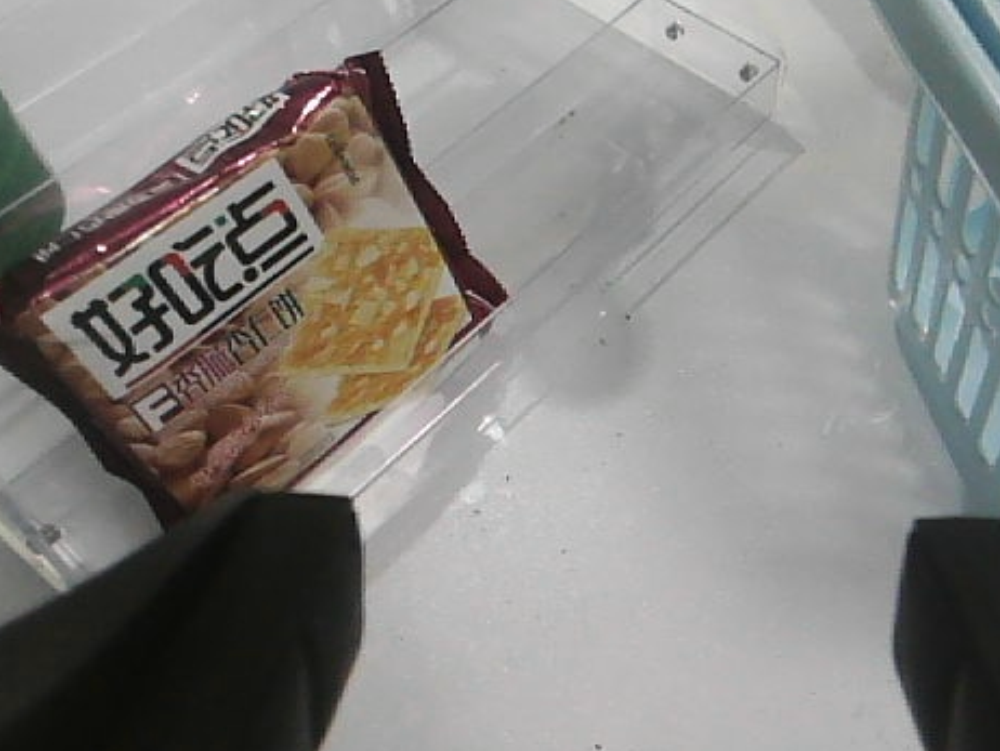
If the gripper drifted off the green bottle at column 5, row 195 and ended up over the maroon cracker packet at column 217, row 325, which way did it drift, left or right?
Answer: right
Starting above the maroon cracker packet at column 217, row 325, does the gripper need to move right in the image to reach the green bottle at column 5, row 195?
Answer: no
